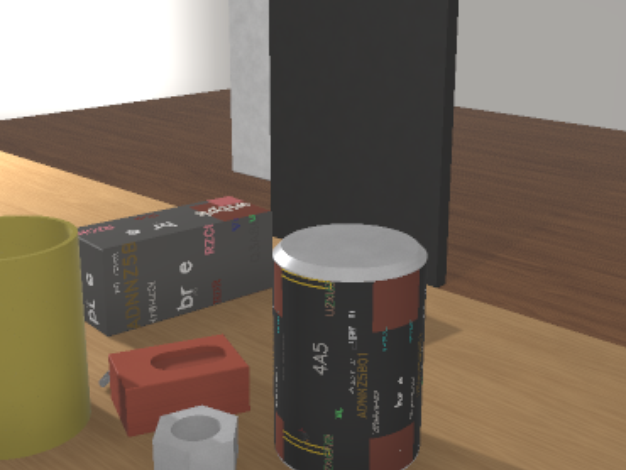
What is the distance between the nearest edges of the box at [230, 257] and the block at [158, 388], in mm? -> 82 mm
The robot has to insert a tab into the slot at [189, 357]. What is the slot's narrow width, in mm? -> 23 mm
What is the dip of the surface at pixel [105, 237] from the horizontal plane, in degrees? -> 0°
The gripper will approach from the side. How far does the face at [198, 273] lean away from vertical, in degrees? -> 0°
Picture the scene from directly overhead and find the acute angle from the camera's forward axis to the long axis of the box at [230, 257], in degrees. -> 50°
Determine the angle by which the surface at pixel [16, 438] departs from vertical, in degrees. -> 0°
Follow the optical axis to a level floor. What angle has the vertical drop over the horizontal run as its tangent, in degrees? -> 18°
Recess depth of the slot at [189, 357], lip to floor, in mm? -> 4 mm
